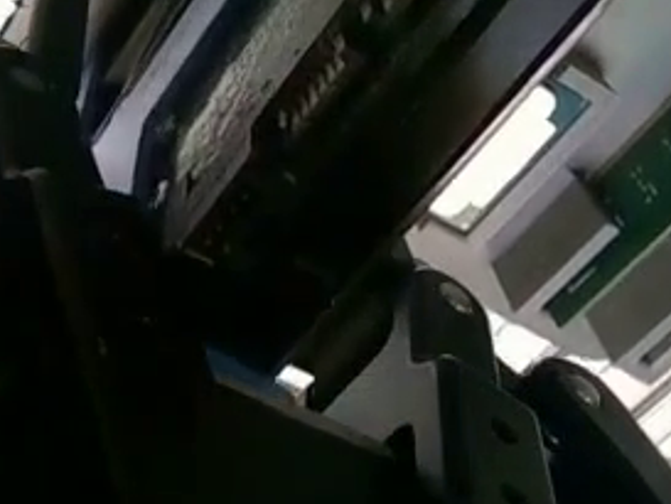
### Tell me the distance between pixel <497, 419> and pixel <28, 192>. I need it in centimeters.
Approx. 5.1 centimeters

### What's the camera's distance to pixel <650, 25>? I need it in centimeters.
Approx. 25.1 centimeters

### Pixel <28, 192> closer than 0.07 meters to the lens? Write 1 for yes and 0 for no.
0

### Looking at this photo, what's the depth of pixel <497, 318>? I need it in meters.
Approx. 0.323 meters

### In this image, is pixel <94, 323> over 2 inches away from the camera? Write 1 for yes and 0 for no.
1

